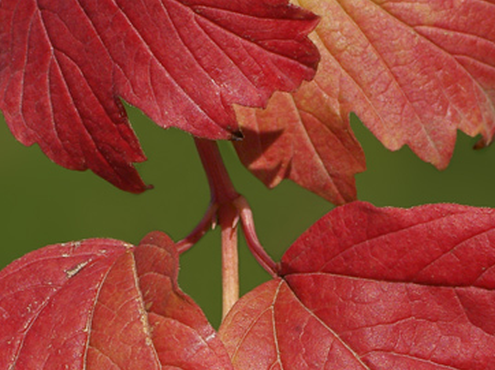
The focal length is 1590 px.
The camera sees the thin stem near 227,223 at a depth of 6.4 inches.
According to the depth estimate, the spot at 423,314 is 6.0 inches from the camera.
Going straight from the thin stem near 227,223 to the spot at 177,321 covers 0.7 inches.
